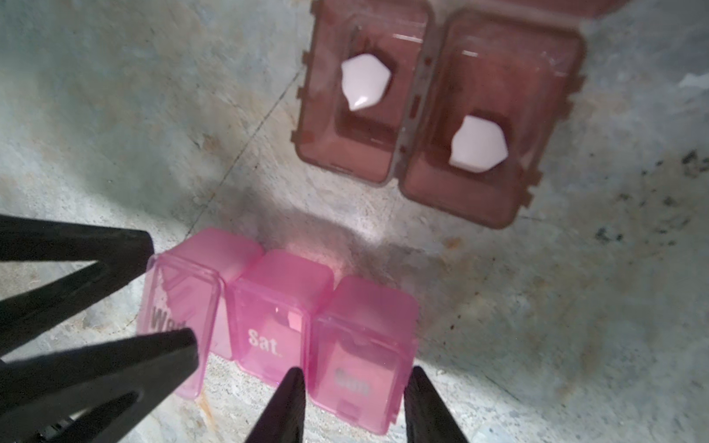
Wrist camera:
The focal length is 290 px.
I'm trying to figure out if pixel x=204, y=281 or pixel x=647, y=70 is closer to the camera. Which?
Pixel x=647, y=70
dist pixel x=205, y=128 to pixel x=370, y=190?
66 mm
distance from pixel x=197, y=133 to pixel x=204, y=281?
53 mm
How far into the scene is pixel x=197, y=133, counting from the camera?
110 mm
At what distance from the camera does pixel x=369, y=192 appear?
97 mm
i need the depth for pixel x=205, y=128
108 mm
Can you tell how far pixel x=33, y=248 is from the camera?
88 mm
